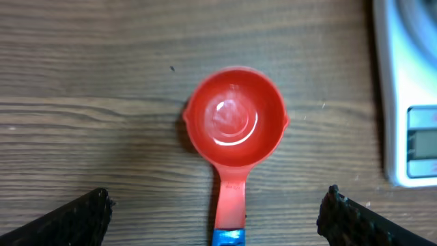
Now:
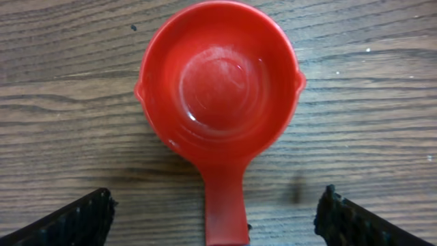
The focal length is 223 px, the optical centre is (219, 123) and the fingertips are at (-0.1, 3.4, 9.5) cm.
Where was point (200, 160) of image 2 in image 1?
[219, 165]
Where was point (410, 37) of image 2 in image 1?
[348, 101]
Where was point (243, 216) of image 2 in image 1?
[243, 207]
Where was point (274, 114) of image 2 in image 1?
[268, 140]
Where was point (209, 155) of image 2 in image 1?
[226, 163]
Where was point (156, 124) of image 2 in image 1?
[194, 139]
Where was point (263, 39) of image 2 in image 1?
[264, 92]
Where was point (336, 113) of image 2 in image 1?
[302, 144]
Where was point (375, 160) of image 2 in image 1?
[325, 177]
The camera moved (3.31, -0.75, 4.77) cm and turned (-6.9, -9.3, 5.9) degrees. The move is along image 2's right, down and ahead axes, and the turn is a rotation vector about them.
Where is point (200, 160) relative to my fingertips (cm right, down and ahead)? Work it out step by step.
Match in image 1: (219, 165)
Lens distortion: small
Without the rotation = (219, 165) rotated by (6.9, 9.3, -5.9) degrees = (258, 136)
Disparity in x = 258 − 200 = 58 px
Pixels from centre = 258 − 219 = 39 px
Depth = (focal length × move right − pixels from centre × move ahead) / disparity = (223 × 3.31 − 39 × 4.77) / 58 = (738.13 − 186.03) / 58 = 552.1 / 58 = 9.5 cm
Right of the camera = (x − centre x) × depth / focal length = (200 − 219) × 9.5 / 223 = -0.8 cm
Down from the camera = (y − centre y) × depth / focal length = (160 − 123) × 9.5 / 223 = 1.6 cm
From the fingertips = (right, down, depth) − fingertips = (-0.8, 1.6, 9.5) − (-0.1, 3.4, 9.5) = (-0.7, -1.8, 0.0) cm
Between the fingers? maybe
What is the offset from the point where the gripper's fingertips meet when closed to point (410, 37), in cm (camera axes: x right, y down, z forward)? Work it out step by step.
Match in image 1: (348, 101)
Lens distortion: small
Without the rotation = (348, 101) rotated by (6.9, 9.3, -5.9) degrees = (401, 52)
Disparity in y = 52 − 37 = 15 px
Pixels from centre = 52 − 123 = -71 px
Depth = (focal length × move down − pixels from centre × move ahead) / disparity = (223 × (-0.75) − (-71) × 4.77) / 15 = (-167.25 − (-338.67)) / 15 = 171.42 / 15 = 11.4 cm
Right of the camera ≈ 9.9 cm
Down from the camera ≈ -4.5 cm
From the fingertips = (right, down, depth) − fingertips = (9.9, -4.5, 11.4) − (-0.1, 3.4, 9.5) = (10.0, -7.9, 1.9) cm
Between the fingers? no
